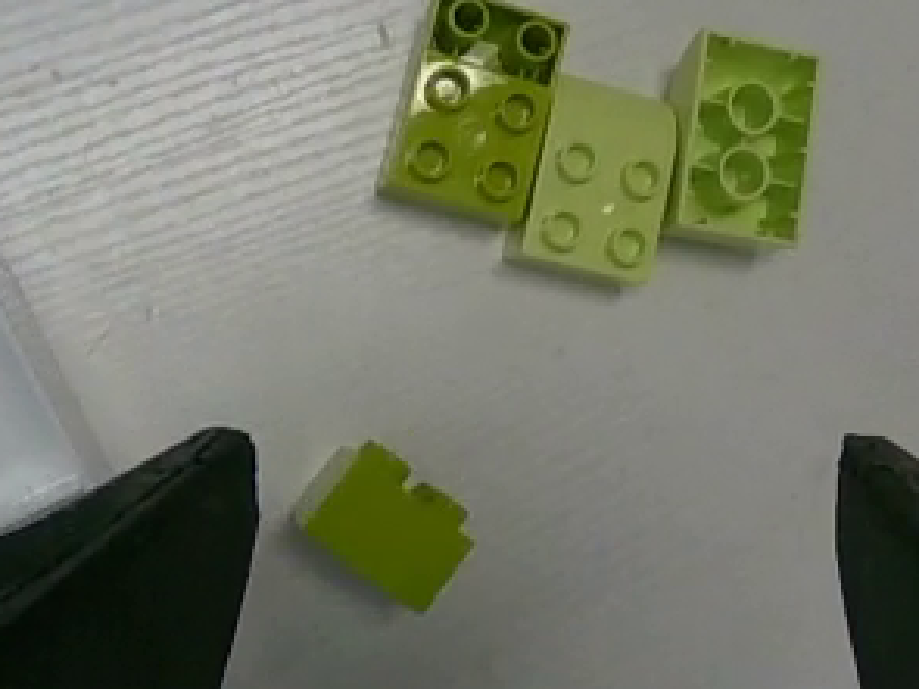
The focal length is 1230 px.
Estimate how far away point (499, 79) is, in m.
0.275
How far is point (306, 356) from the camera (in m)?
0.281
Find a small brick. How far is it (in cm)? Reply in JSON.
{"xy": [378, 519], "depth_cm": 25.5}
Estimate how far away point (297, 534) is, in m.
0.281
